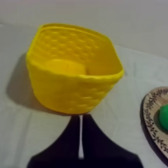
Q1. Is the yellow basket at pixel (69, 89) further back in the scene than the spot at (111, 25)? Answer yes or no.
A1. no

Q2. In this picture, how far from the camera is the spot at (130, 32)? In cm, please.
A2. 67.5 centimetres

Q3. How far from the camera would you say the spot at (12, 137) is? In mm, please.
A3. 285 millimetres

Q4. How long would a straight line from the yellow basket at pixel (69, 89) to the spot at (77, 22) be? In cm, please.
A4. 42.9 centimetres

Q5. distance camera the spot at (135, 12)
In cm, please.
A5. 62.6 centimetres

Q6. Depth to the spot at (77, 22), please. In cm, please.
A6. 65.2 centimetres

